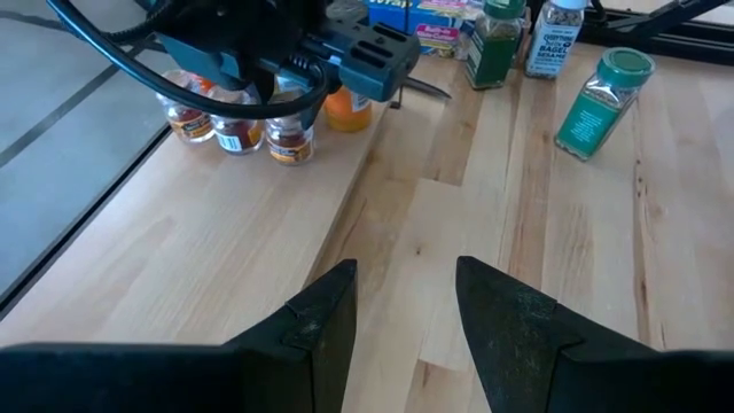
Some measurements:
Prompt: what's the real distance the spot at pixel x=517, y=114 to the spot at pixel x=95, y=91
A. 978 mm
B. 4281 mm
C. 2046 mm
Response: C

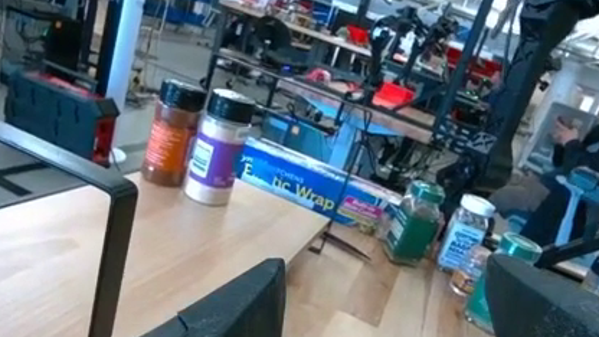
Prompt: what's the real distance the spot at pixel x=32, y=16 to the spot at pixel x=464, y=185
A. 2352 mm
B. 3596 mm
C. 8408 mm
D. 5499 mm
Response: B

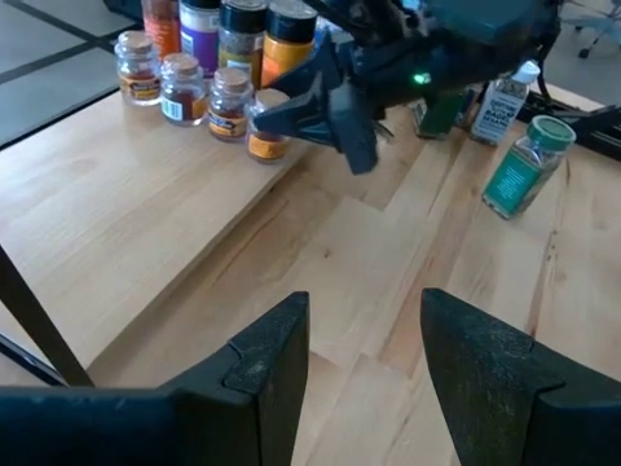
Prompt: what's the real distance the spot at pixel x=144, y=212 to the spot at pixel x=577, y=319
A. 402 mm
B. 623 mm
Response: A

